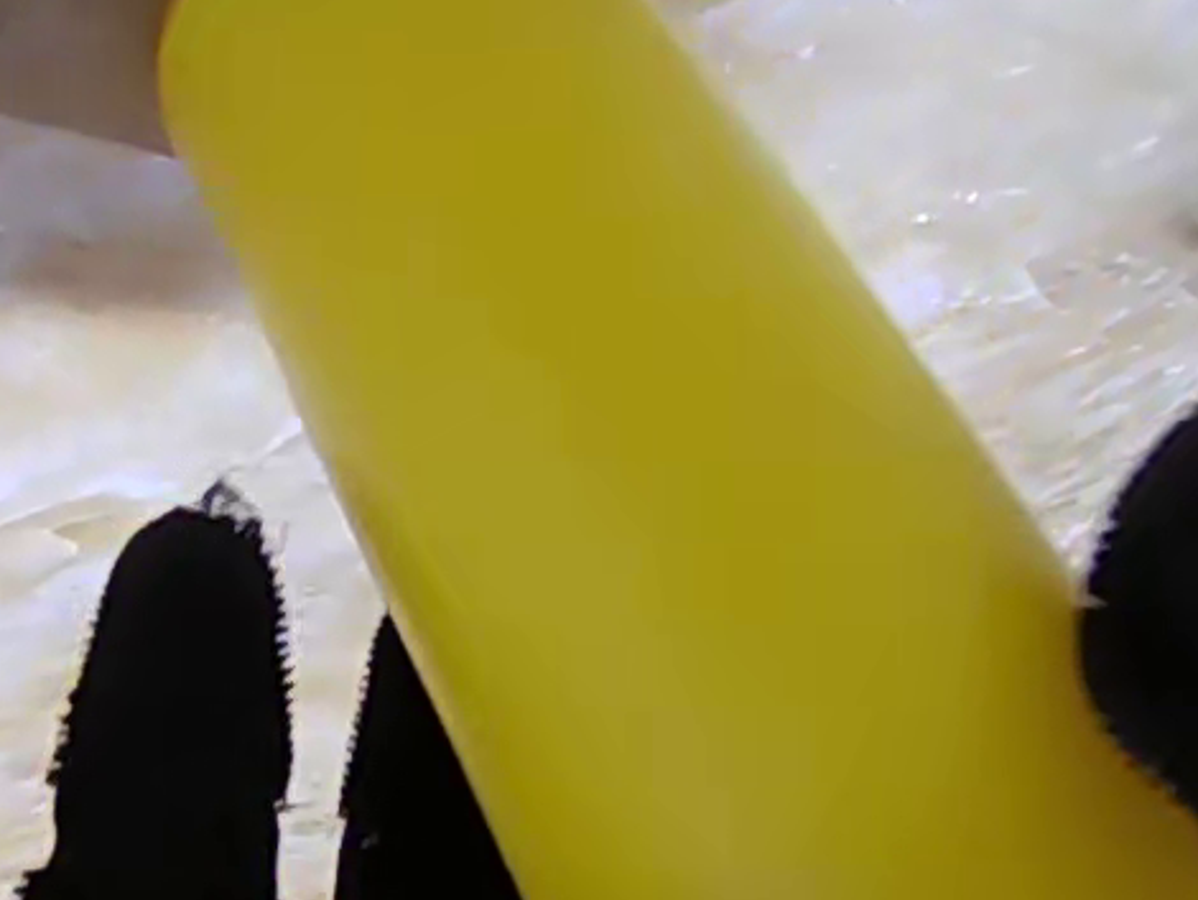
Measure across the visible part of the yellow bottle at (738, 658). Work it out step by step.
True size: about 3.9 cm
Opposite edges: (477, 784), (1029, 519)
Size in pixels = sqrt((1029 - 477)^2 + (784 - 519)^2) = 612 px
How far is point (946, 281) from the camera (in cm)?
22.7
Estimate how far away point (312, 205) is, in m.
0.105
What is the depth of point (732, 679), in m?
0.083
